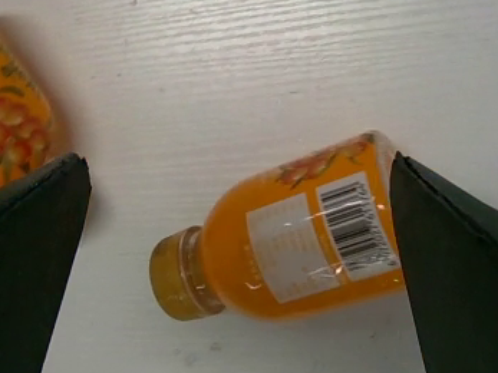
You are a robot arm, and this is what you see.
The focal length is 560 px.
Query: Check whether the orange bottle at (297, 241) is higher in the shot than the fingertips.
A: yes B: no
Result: B: no
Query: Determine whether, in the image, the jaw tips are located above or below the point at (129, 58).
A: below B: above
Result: A: below
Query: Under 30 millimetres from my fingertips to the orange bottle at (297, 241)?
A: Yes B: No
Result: B: No
